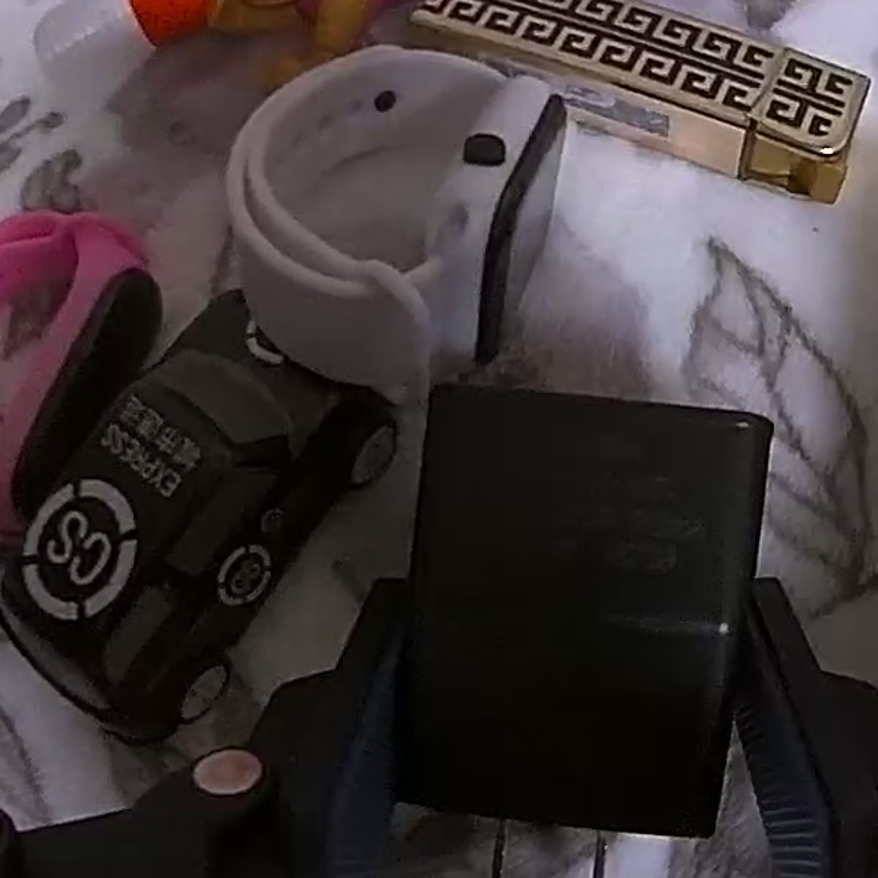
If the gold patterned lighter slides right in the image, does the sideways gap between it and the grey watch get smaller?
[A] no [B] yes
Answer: [A] no
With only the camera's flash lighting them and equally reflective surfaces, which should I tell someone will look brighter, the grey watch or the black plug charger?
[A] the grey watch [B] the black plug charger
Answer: [B] the black plug charger
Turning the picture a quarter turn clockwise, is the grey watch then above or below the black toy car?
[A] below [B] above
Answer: [A] below
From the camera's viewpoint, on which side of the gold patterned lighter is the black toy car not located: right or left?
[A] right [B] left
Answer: [A] right
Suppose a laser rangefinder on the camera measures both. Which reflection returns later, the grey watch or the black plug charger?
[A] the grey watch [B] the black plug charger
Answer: [A] the grey watch
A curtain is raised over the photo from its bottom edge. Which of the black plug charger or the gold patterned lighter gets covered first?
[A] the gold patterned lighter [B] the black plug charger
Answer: [B] the black plug charger
